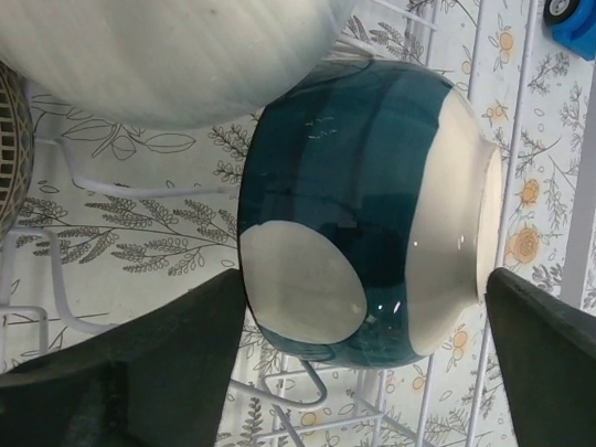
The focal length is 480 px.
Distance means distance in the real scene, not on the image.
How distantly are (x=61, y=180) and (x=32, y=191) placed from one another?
1.0 cm

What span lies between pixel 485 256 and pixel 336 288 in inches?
1.96

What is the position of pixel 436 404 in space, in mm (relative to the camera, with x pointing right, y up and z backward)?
(93, -121, -308)

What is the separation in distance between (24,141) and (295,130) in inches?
3.17

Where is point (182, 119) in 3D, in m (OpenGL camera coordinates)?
(-0.029, 0.026, -0.127)

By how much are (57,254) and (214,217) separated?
0.063 m

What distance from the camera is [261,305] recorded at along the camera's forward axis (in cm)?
14.3

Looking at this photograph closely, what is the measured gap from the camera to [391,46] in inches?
10.23

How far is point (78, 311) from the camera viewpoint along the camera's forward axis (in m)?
0.208

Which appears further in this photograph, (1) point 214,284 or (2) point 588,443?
(1) point 214,284

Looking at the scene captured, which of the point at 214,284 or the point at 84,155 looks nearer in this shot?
the point at 214,284

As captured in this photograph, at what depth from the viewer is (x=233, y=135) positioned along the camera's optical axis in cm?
22.7

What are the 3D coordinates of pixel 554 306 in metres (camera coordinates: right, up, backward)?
(0.057, -0.018, -0.099)

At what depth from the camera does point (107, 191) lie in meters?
0.205

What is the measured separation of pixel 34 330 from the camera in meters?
0.202

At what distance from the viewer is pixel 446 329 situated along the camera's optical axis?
0.474ft

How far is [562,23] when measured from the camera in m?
0.298

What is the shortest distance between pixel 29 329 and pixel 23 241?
35 mm

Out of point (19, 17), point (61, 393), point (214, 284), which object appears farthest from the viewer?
point (214, 284)

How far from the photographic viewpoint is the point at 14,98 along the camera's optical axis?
146 mm

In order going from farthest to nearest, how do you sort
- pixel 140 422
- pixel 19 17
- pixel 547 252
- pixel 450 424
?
pixel 547 252
pixel 450 424
pixel 19 17
pixel 140 422

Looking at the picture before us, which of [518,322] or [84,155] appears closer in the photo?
[518,322]

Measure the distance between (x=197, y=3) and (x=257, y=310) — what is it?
0.274ft
